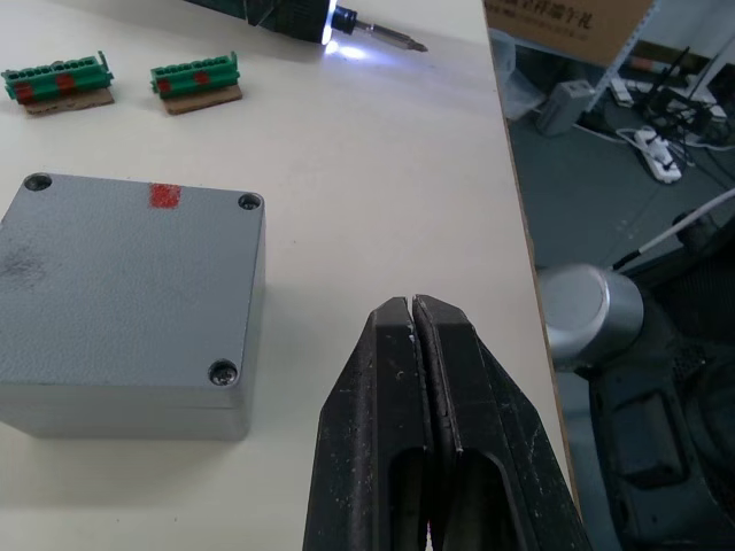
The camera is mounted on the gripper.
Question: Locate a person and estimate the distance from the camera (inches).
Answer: This image doesn't seem to have a person in it.

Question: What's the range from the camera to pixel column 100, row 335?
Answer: 4.6 inches

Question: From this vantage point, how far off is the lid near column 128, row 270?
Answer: 5.1 inches

